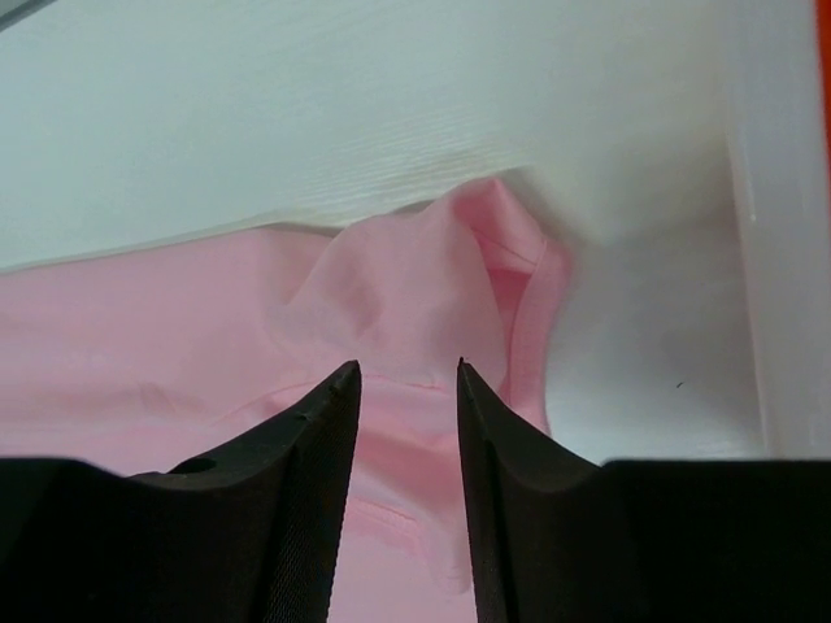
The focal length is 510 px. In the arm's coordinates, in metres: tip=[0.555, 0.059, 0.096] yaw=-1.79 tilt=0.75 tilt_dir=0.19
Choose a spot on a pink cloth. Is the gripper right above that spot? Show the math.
Pink cloth: pixel (143, 357)
Going straight down, the gripper lands at: (458, 334)
Gap right in the picture ≈ -0.197 m
Gap up in the picture ≈ -0.038 m
Picture right, in the arm's axes = (cos(yaw), sin(yaw)) = (cos(-1.79), sin(-1.79)) = (-0.217, -0.976)
Picture up, in the arm's axes = (-sin(yaw), cos(yaw)) = (0.976, -0.217)
Move = gap right × picture right + gap up × picture up = -0.197 × (-0.217, -0.976) + (-0.038) × (0.976, -0.217) = (0.006, 0.201) m
New position = tip + move = (0.555, 0.059) + (0.006, 0.201) = (0.561, 0.260) m
Distance to move = √(0.006² + 0.201²) = 0.201 m
Lined up (within 0.02 m)? 0.201 ≥ 0.02, so no
